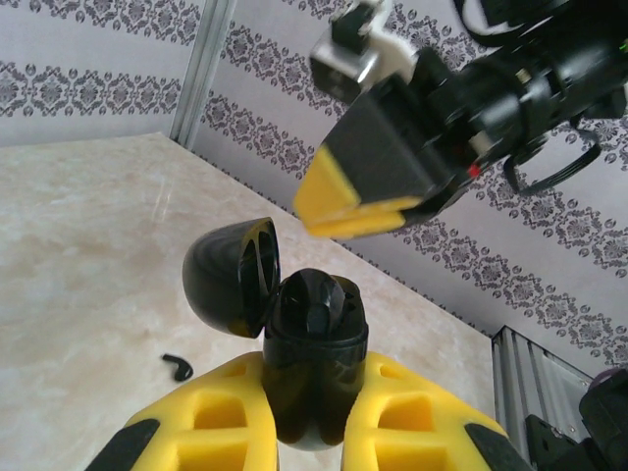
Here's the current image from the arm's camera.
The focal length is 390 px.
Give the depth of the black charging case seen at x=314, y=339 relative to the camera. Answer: Around 2.7 inches.
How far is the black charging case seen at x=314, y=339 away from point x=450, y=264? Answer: Around 26.2 inches.
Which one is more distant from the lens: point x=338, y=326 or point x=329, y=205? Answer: Point x=329, y=205.
